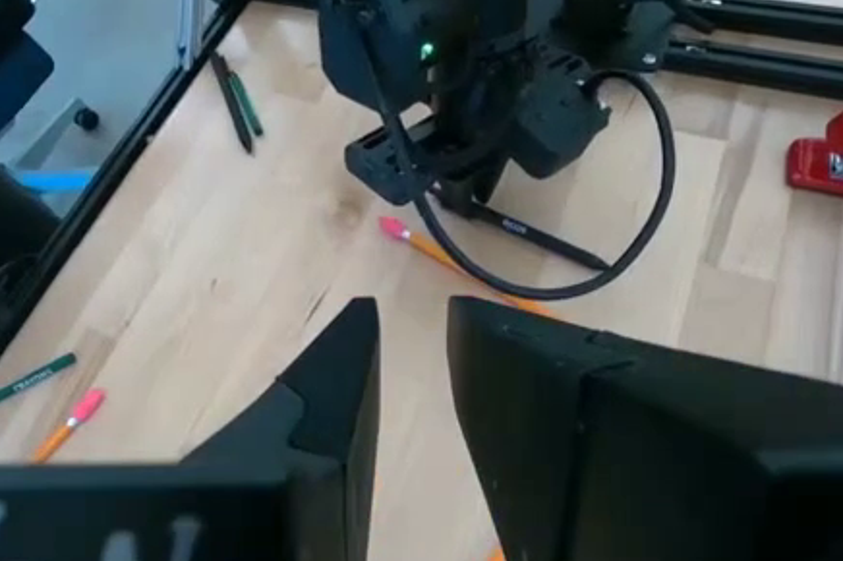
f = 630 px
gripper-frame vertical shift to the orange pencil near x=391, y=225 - 4.6 inches down
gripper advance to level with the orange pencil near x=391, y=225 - 14.0 inches
